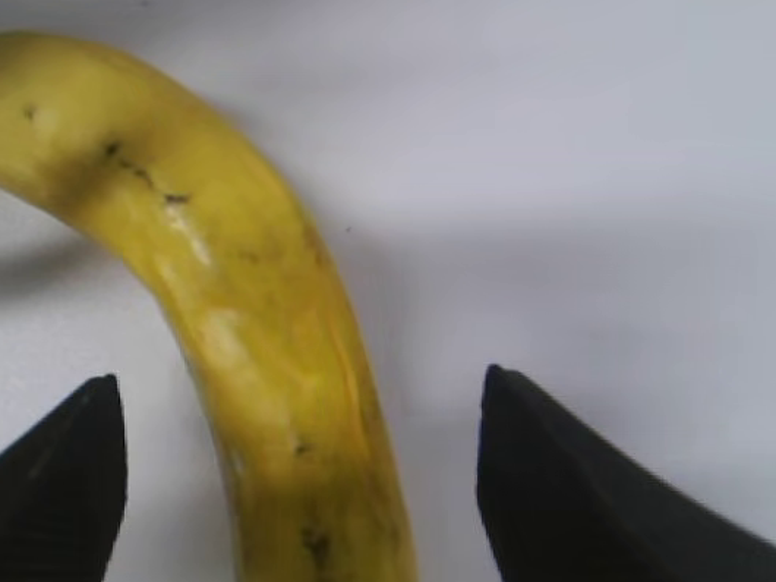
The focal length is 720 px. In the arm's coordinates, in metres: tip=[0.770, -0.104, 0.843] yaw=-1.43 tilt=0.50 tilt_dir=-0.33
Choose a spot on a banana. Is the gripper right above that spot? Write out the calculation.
Banana: pixel (280, 389)
Where the gripper would land: (295, 417)
Offset right in the image ≈ -0.002 m
Offset up in the image ≈ 0.004 m
Image right, in the arm's axes = (cos(yaw), sin(yaw)) = (cos(-1.43), sin(-1.43)) = (0.140, -0.990)
Image up, in the arm's axes = (-sin(yaw), cos(yaw)) = (0.990, 0.140)
Move = offset right × image right + offset up × image up = -0.002 × (0.140, -0.990) + 0.004 × (0.990, 0.140) = (0.004, 0.003) m
New position = tip + move = (0.770, -0.104) + (0.004, 0.003) = (0.774, -0.101) m
Distance to move = √(0.004² + 0.003²) = 0.005 m
Lined up (within 0.02 m)? 0.005 < 0.02, so yes
